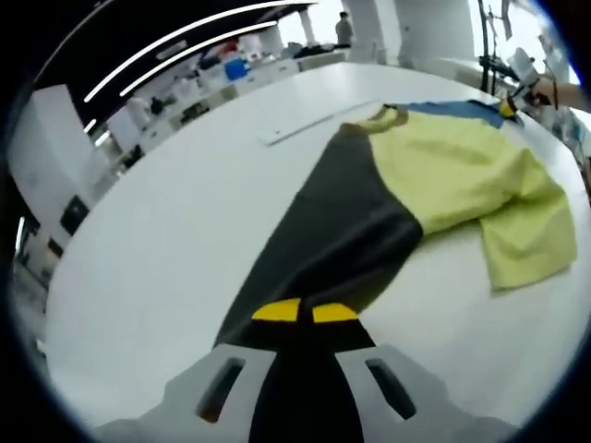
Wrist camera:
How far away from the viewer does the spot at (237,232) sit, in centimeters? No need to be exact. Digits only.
19
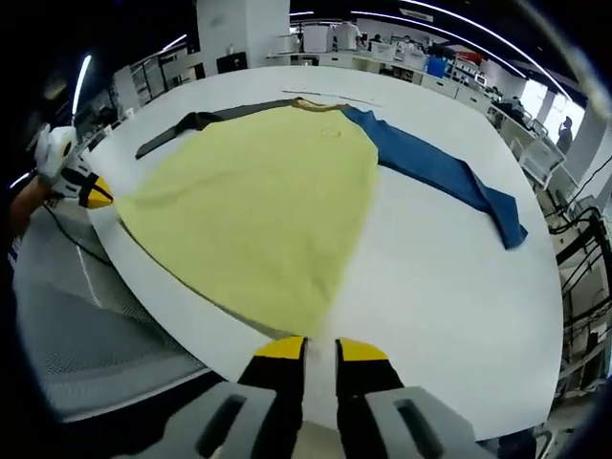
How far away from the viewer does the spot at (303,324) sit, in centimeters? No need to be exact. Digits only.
14
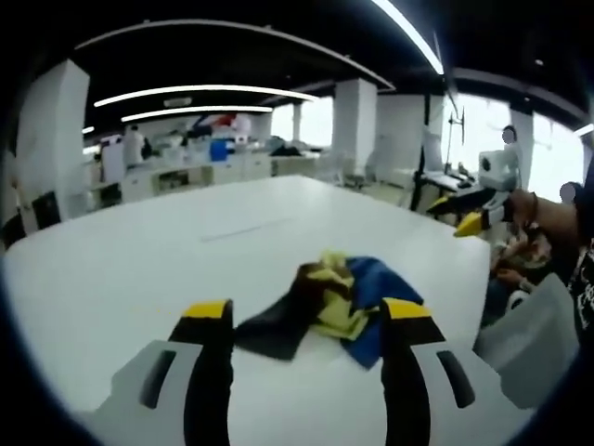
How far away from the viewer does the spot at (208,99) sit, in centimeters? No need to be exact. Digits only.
498
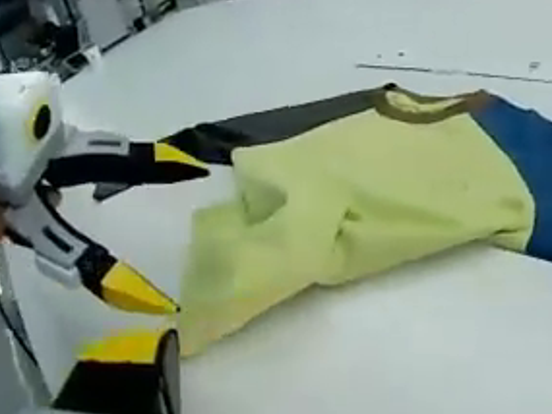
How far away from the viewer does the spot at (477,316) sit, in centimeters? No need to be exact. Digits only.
22
